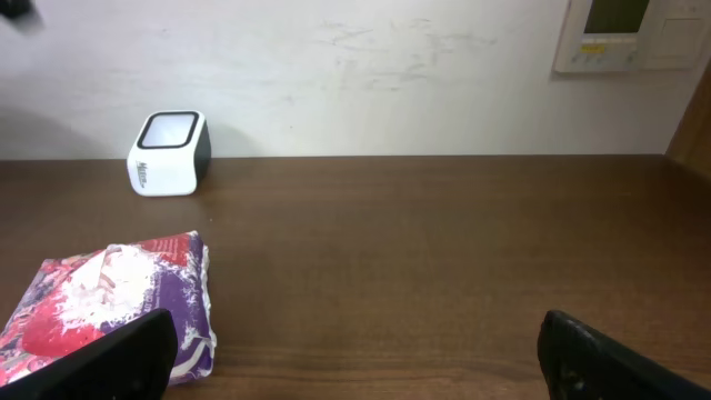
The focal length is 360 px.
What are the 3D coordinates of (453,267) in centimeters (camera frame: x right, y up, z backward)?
(10.6, -7.2, -37.7)

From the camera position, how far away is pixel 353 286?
353 mm

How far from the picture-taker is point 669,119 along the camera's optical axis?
61.4cm

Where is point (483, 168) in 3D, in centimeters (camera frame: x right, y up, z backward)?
(21.7, 5.0, -59.3)

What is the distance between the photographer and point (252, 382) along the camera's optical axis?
26.4 cm

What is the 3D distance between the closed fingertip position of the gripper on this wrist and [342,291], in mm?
256

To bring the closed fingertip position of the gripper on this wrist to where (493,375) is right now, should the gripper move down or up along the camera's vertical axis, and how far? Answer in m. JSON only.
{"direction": "down", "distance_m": 0.098}

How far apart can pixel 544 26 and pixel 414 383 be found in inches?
21.25

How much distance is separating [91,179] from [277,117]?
0.306 metres

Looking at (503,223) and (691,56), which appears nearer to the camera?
(503,223)

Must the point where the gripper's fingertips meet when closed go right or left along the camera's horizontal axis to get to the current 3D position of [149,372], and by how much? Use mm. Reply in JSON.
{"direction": "left", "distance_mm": 48}

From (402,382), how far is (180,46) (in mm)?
550

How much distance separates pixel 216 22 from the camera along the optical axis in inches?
20.85

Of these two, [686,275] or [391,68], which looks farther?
[391,68]

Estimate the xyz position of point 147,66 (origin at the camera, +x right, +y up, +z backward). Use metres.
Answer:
(-0.320, 0.207, -0.557)

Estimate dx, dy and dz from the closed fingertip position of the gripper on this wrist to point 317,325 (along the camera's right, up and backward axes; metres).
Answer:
(-0.030, -0.074, -0.215)

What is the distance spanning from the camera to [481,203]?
1.611 ft

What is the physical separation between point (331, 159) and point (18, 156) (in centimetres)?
54.9

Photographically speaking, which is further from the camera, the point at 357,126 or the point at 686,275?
the point at 357,126

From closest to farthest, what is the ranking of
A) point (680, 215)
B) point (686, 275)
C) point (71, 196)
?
point (686, 275), point (680, 215), point (71, 196)

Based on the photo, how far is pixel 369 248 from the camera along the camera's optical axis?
1.330ft

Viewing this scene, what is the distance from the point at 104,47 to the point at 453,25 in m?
0.529

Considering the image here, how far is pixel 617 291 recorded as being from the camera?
1.135 feet

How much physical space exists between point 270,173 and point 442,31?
34.2 centimetres

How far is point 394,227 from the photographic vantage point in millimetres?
442

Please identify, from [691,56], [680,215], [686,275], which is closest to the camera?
[686,275]

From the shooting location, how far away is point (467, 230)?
0.437 meters
